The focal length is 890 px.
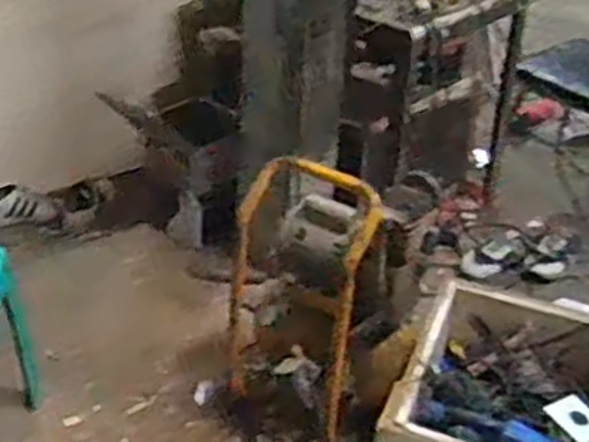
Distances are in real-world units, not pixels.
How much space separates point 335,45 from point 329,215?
46.2 centimetres

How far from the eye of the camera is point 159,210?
2.391 m

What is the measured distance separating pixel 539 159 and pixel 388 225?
125.7cm

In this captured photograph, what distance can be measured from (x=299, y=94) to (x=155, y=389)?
75.4cm

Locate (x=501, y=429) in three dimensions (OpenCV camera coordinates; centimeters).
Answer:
(36.2, 36.5, 166.8)

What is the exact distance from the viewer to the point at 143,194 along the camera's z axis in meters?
2.386

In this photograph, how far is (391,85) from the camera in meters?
2.177

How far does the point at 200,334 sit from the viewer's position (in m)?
2.061

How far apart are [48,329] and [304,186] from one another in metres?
0.976

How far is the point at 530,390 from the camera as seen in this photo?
1880 millimetres

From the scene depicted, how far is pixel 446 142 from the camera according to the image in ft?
7.839

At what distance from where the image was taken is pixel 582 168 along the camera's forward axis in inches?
108.03

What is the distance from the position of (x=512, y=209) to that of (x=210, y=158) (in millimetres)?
1034

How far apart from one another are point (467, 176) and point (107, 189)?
0.986m

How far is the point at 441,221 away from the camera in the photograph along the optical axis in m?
2.371

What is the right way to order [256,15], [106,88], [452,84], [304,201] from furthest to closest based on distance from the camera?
[106,88]
[452,84]
[256,15]
[304,201]

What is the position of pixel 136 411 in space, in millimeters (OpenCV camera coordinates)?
(-339, 402, 1905)

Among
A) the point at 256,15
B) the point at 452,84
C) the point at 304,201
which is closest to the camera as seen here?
the point at 304,201

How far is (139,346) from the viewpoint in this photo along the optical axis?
2114 mm

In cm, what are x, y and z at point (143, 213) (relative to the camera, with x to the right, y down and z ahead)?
(-41.2, -2.1, 240.1)

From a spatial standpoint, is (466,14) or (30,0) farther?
(30,0)

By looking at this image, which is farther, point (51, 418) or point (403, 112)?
point (403, 112)
